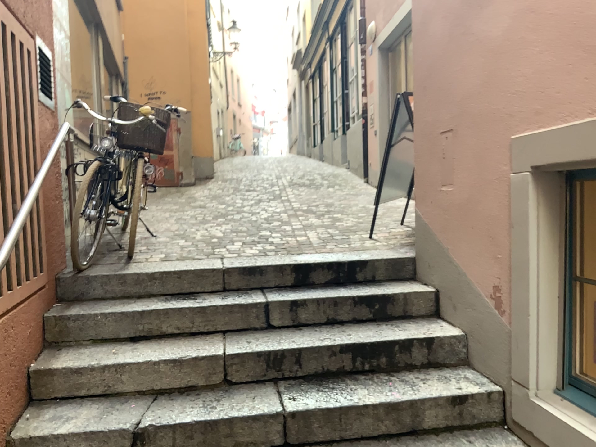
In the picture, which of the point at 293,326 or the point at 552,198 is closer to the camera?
the point at 552,198

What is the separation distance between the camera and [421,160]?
3.09m

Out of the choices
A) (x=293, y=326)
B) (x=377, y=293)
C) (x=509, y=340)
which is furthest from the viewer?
(x=377, y=293)

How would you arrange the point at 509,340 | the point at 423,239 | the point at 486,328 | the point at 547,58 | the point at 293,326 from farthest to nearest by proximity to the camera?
the point at 423,239 > the point at 293,326 > the point at 486,328 > the point at 509,340 > the point at 547,58

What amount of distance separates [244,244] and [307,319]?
3.75 ft

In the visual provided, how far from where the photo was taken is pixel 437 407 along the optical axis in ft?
7.29

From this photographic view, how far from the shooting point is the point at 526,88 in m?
2.01

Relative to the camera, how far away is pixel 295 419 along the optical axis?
7.08 feet

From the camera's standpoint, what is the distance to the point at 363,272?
334cm

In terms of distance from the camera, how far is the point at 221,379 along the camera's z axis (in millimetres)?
2381

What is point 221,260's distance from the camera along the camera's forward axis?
3.34 meters

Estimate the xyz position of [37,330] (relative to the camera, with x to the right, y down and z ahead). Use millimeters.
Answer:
(-1244, 520, 2426)

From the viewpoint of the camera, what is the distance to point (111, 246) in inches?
147

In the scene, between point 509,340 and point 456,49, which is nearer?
point 509,340

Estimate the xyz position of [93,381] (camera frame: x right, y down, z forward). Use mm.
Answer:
(-911, 721, 2273)

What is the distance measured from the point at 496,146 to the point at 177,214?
3.20 meters

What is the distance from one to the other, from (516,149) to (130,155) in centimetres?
237

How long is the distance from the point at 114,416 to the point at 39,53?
1943 mm

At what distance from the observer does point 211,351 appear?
2404 millimetres

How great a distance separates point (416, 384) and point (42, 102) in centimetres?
242

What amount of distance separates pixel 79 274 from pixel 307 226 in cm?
192

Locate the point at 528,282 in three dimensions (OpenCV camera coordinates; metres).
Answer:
(0.97, 0.24, 2.06)

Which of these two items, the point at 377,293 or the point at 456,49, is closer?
the point at 456,49
